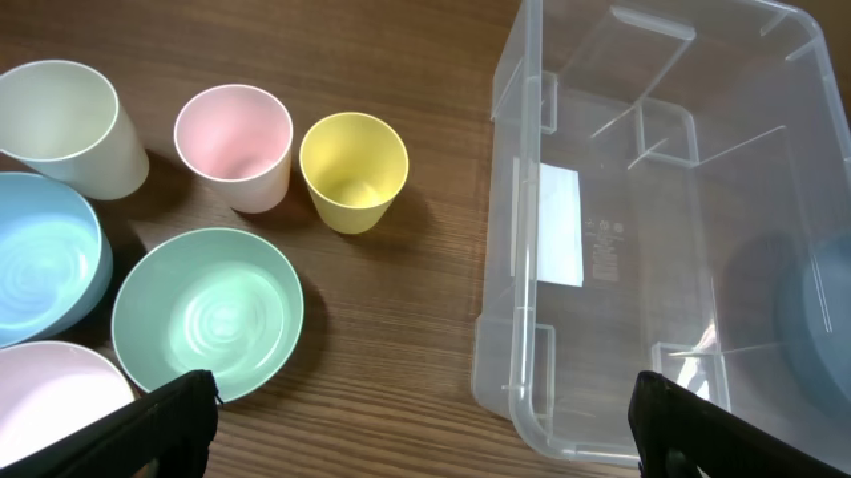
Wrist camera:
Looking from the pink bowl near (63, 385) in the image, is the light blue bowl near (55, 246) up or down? up
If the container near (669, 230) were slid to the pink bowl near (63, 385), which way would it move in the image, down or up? down
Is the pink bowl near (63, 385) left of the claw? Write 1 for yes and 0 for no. 1
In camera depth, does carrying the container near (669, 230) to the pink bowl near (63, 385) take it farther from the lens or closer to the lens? closer
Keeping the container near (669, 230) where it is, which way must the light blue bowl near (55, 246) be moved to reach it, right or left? right
